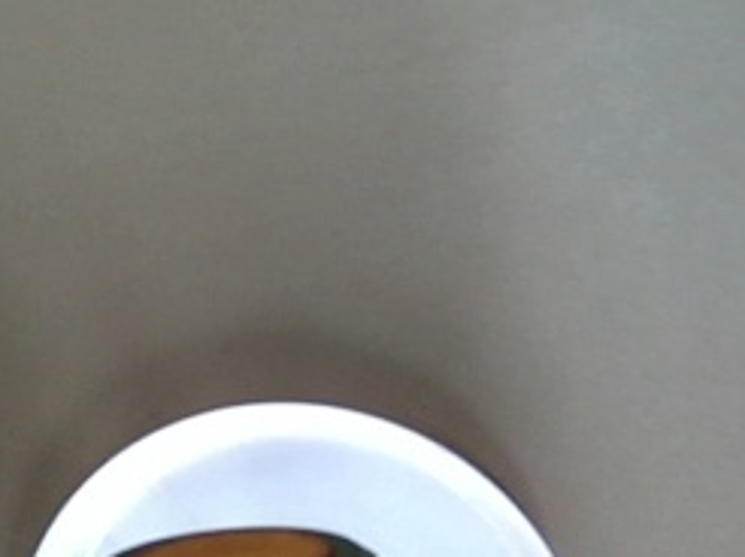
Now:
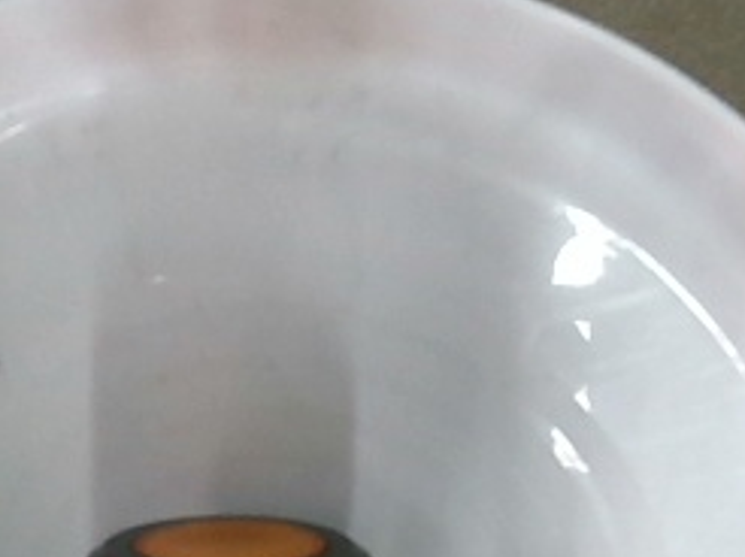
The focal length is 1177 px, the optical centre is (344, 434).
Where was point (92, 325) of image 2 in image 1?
out of view
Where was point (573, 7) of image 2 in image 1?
[329, 374]
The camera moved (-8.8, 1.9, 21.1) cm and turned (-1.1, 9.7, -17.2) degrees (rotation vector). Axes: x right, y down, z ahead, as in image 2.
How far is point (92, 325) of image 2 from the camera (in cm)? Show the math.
Match in image 1: out of view, so can't triangulate
Estimated depth ≈ 15.5 cm
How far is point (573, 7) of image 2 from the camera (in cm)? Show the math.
Match in image 1: (329, 374)
Lens distortion: small
Without the rotation = (329, 374) rotated by (1.1, -9.7, 17.2) degrees = (153, 319)
Disparity in x = 153 - 573 = -420 px
Pixels from centre = 153 - 344 = -191 px
Depth = (focal length * move right - pixels from centre * move ahead) / disparity = (1177 * (-8.8) - (-191) * 21.1) / (-420) = (-10357.6 - (-4030.1)) / (-420) = -6327.5 / (-420) = 15.1 cm
